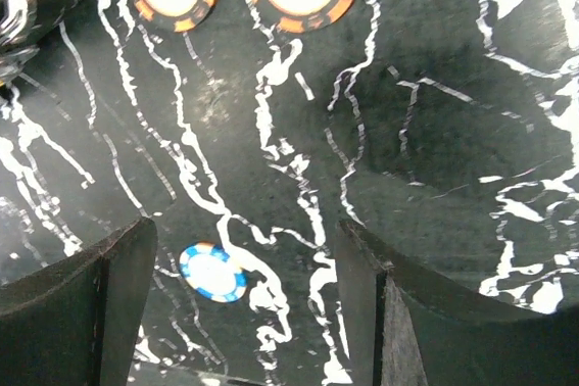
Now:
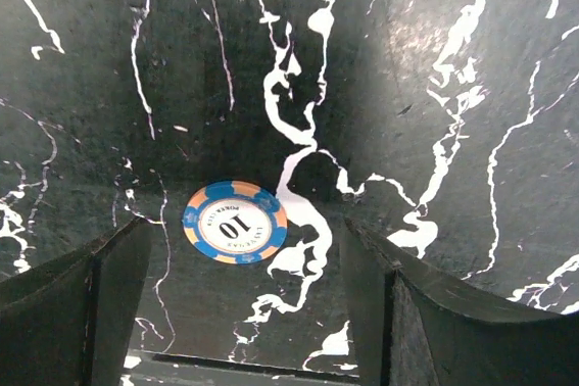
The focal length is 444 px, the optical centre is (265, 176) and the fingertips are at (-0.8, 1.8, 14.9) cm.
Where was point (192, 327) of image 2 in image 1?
[231, 354]
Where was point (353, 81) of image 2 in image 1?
[226, 169]
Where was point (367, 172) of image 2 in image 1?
[268, 226]
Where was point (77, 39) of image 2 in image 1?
[95, 174]
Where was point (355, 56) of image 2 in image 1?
[217, 153]
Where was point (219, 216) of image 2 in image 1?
[198, 268]
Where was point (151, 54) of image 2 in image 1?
[126, 175]
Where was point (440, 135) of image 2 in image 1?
[297, 193]
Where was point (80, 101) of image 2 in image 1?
[110, 206]
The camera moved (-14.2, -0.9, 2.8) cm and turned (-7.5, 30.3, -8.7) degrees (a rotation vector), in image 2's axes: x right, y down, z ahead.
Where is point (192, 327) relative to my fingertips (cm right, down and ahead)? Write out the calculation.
Match in image 1: (231, 354)
Lens distortion: small
With the camera's turn undone = (231, 354) rotated by (7.5, -30.3, 8.7) degrees = (-63, 292)
Shift in x = -63 − 192 = -255 px
Pixels from centre = -63 − 265 = -328 px
Depth = (focal length × move right − pixels from centre × move ahead) / shift = (444 × (-14.2) − (-328) × 2.8) / (-255) = (-6304.8 − (-918.4)) / (-255) = -5386.4 / (-255) = 21.1 cm
Right of the camera = (x − centre x) × depth / focal length = (192 − 265) × 21.1 / 444 = -3.5 cm
Down from the camera = (y − centre y) × depth / focal length = (327 − 176) × 21.1 / 444 = 7.2 cm
From the fingertips = (right, down, depth) − fingertips = (-3.5, 7.2, 21.1) − (-0.8, 1.8, 14.9) = (-2.7, 5.4, 6.2) cm
Between the fingers? no
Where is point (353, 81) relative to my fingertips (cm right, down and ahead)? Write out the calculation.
Match in image 1: (226, 169)
Lens distortion: small
With the camera's turn undone = (226, 169) rotated by (7.5, -30.3, 8.7) degrees = (-44, 73)
Shift in x = -44 − 353 = -397 px
Pixels from centre = -44 − 265 = -309 px
Depth = (focal length × move right − pixels from centre × move ahead) / shift = (444 × (-14.2) − (-309) × 2.8) / (-397) = (-6304.8 − (-865.2)) / (-397) = -5439.6 / (-397) = 13.7 cm
Right of the camera = (x − centre x) × depth / focal length = (353 − 265) × 13.7 / 444 = 2.7 cm
Down from the camera = (y − centre y) × depth / focal length = (81 − 176) × 13.7 / 444 = -2.9 cm
From the fingertips = (right, down, depth) − fingertips = (2.7, -2.9, 13.7) − (-0.8, 1.8, 14.9) = (3.5, -4.7, -1.2) cm
Between the fingers? no
